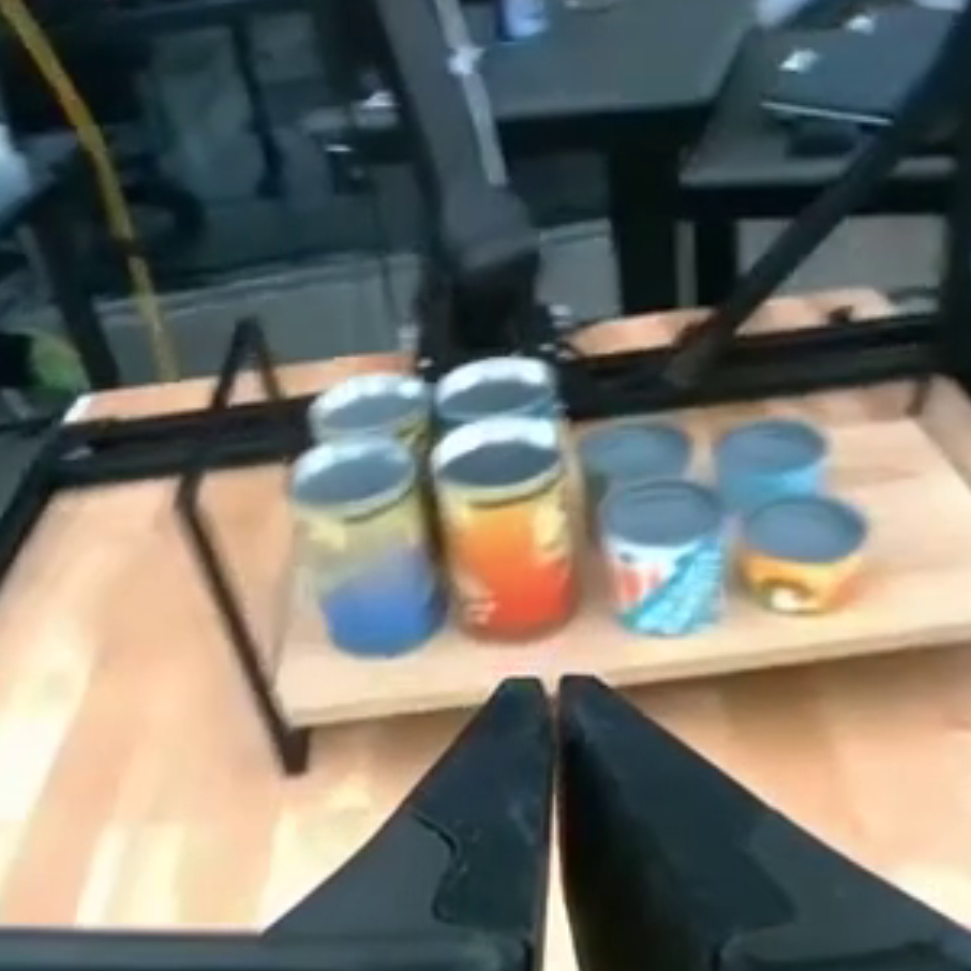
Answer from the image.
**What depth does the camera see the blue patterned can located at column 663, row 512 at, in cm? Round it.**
54

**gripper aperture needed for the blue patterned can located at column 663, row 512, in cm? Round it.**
6

